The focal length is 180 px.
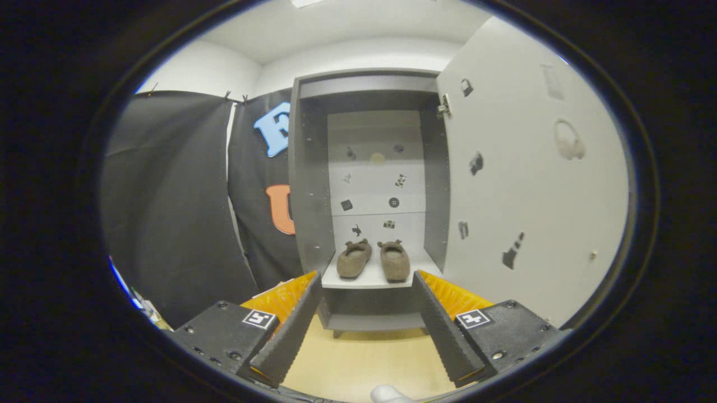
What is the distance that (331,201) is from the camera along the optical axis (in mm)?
661

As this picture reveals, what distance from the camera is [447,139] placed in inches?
15.37

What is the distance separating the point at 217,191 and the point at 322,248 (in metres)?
0.799

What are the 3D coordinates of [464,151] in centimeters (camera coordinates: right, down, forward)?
(20.6, -12.1, 31.5)

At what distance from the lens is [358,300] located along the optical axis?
1.972 ft

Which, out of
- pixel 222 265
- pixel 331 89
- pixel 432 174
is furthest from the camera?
pixel 222 265

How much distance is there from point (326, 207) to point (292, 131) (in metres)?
0.314

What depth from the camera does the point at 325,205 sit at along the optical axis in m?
0.581

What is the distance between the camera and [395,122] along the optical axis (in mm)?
620

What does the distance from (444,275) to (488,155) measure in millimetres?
367

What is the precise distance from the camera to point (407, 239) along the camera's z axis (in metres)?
0.659

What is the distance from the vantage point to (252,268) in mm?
921

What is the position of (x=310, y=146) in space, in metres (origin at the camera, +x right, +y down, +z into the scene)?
(-0.149, -0.181, 0.461)

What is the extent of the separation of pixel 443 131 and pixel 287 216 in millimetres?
837

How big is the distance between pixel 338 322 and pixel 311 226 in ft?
1.275

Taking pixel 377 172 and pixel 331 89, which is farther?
pixel 377 172

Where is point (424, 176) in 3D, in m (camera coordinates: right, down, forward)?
(0.223, -0.112, 0.627)

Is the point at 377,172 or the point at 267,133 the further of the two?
the point at 267,133

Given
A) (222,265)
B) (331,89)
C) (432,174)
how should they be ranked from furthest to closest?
(222,265) > (432,174) > (331,89)

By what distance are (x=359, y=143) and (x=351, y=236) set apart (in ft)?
1.324

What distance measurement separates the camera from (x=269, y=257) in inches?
35.57

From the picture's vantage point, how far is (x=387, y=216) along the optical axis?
65.5 centimetres

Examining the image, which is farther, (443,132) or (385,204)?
(385,204)
